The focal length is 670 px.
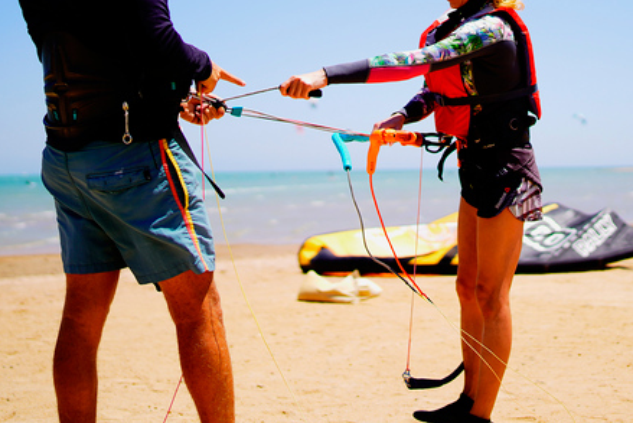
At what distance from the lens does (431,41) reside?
305 cm

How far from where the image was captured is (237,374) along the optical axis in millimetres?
4151

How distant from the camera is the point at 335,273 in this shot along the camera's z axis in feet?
25.1

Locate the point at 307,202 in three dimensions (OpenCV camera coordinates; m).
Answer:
(-0.30, -0.36, 27.03)

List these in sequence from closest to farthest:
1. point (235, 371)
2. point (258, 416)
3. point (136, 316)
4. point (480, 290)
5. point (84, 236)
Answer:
point (84, 236) → point (480, 290) → point (258, 416) → point (235, 371) → point (136, 316)

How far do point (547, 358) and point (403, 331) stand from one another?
1.29 metres

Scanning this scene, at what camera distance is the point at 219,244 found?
13048 mm

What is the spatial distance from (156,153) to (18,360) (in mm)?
3130

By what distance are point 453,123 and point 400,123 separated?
10.6 inches

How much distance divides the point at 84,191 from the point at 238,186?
159 feet

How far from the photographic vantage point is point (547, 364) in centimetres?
396

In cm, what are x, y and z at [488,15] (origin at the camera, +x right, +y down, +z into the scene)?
(70, -80, 266)

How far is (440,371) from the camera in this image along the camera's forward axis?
13.2ft

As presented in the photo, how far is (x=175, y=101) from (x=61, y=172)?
41cm

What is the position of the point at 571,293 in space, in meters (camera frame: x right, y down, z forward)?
(2.40, 0.78, 6.15)

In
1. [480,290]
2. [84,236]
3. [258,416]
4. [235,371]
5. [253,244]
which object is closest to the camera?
[84,236]

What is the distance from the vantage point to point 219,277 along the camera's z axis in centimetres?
822

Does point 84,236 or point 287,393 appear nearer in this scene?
point 84,236

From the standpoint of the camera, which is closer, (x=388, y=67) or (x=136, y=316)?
(x=388, y=67)

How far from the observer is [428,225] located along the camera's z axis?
828 centimetres

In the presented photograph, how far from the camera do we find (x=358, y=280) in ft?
21.6

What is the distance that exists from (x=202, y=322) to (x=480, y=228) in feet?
4.04
